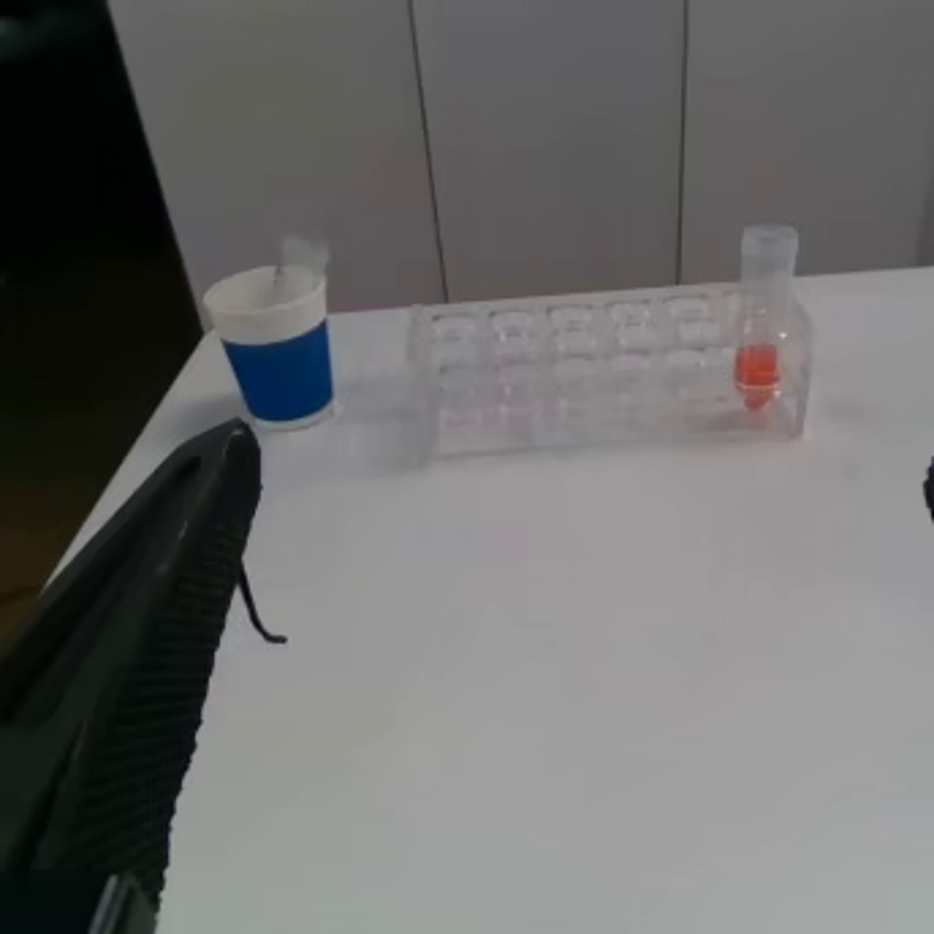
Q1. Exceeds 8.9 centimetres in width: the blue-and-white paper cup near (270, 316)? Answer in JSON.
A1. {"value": false}

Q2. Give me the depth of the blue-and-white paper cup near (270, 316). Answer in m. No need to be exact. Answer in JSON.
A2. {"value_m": 0.54}

